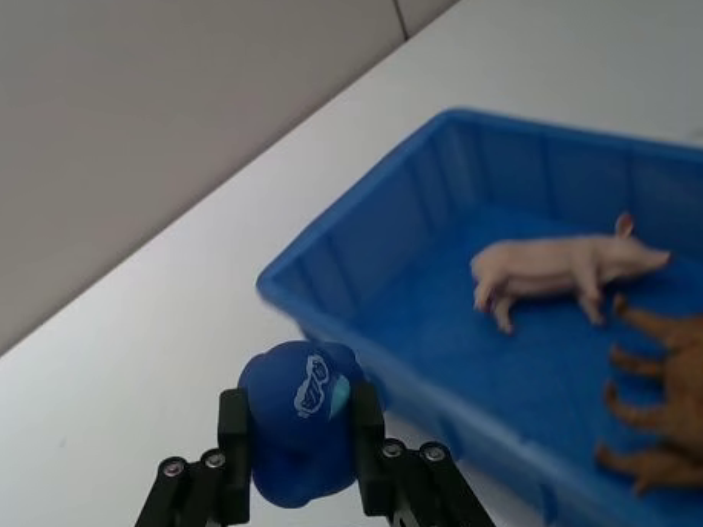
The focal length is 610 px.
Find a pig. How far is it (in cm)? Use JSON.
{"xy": [568, 268], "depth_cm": 30.4}
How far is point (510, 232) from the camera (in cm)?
36.3
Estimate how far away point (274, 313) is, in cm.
40.3
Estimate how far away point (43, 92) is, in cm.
46.3
